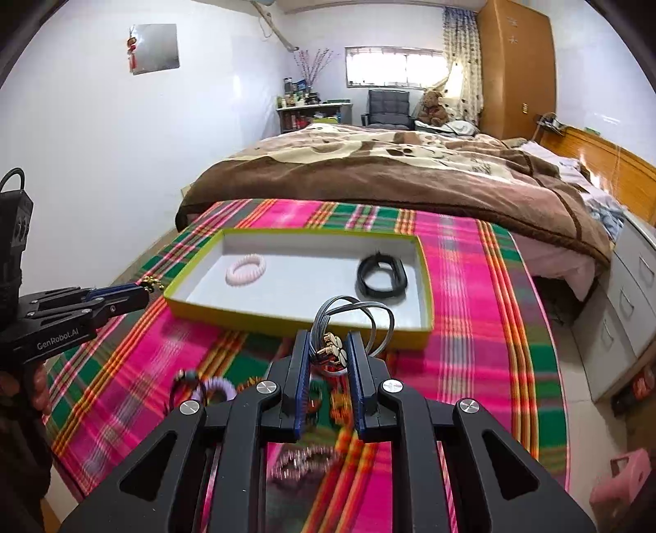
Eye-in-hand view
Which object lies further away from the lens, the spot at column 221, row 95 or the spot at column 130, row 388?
The spot at column 221, row 95, I'd say.
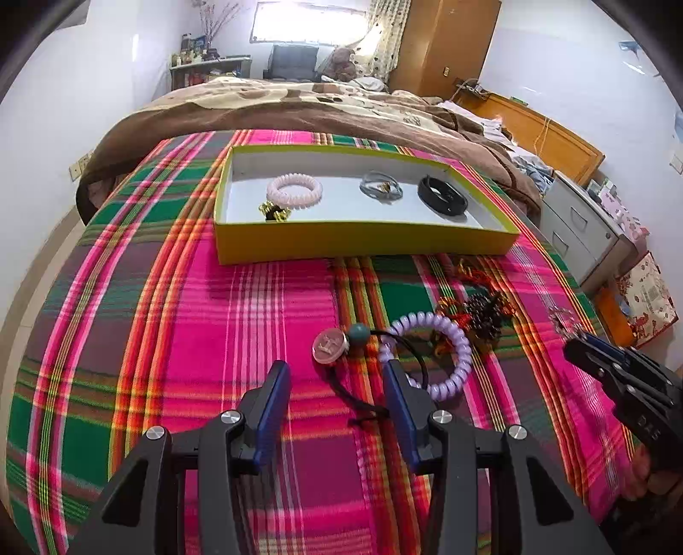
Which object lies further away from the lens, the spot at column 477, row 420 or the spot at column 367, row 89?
The spot at column 367, row 89, I'd say.
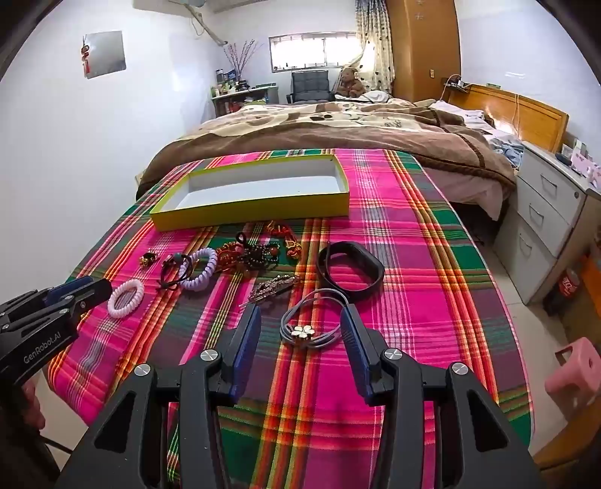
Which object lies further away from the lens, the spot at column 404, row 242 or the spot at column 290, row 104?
The spot at column 290, row 104, I'd say.
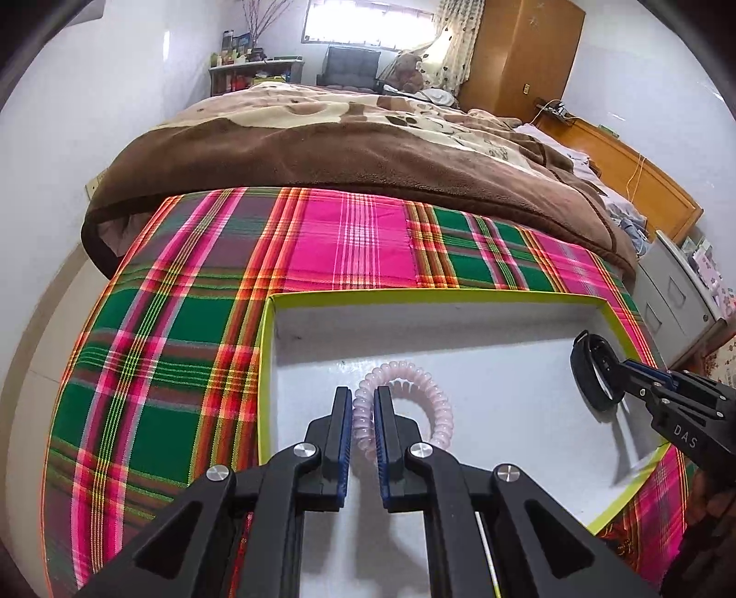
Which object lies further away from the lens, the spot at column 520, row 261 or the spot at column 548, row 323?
The spot at column 520, row 261, I'd say.
